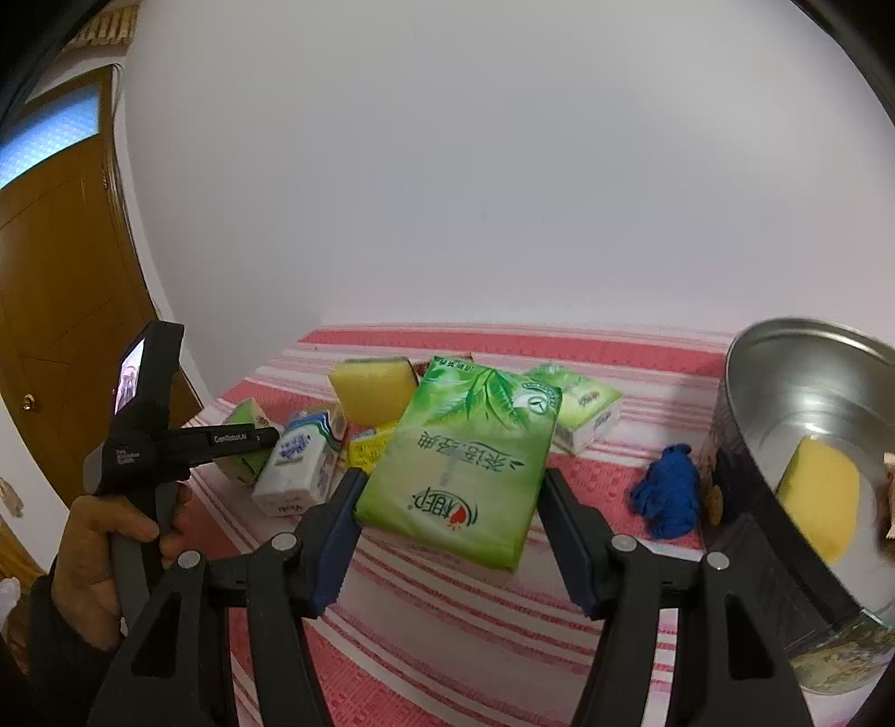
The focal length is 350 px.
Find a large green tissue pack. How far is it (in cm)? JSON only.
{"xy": [465, 448], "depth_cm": 10.7}
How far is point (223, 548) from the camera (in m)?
0.21
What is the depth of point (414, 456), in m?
0.11
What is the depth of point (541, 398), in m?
0.12
